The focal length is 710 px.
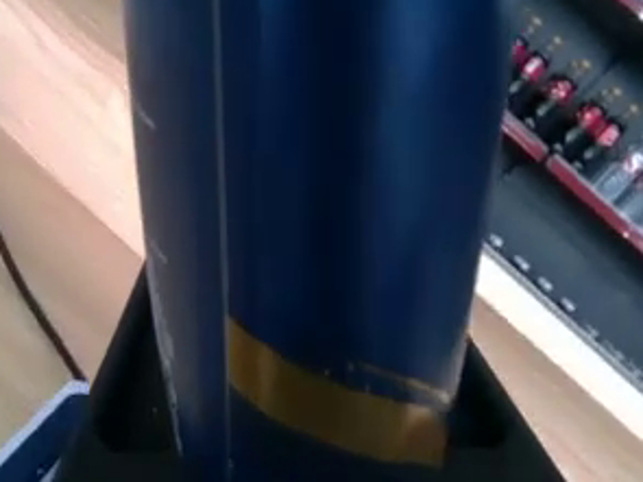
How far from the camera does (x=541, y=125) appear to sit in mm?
1868

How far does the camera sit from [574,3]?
188.6 centimetres

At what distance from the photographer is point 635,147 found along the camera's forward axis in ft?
6.087

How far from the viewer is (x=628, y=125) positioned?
189.3 centimetres

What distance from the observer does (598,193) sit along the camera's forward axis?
1834 millimetres

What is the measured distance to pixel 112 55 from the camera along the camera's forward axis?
18.34 inches

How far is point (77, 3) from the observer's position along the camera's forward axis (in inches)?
18.08

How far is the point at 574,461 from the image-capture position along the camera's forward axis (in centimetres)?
44.6
